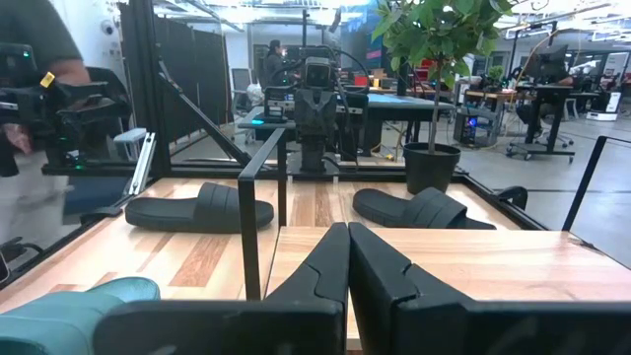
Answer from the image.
<question>what depth is the spot at pixel (x=196, y=295) at</question>
<answer>Approx. 0.369m</answer>
<question>Tell me the distance between the camera and the spot at pixel (x=543, y=278).</question>
<answer>Approx. 0.338m</answer>
<question>Tell me the distance between the camera and the spot at pixel (x=588, y=128).</question>
<answer>Approx. 3.912m</answer>
<question>Find the distance between the spot at pixel (x=112, y=242) and the spot at pixel (x=458, y=171).</question>
<answer>Approx. 0.735m</answer>
<question>how about the spot at pixel (x=112, y=242), is it farther than 0.7m from the camera</question>
<answer>No</answer>
<question>So is the spot at pixel (x=385, y=39) further from the camera than 0.3m, would you say?</question>
<answer>Yes</answer>
<question>checking depth order, the spot at pixel (x=458, y=171) or the spot at pixel (x=548, y=203) nearer the camera?</question>
<answer>The spot at pixel (x=458, y=171)</answer>
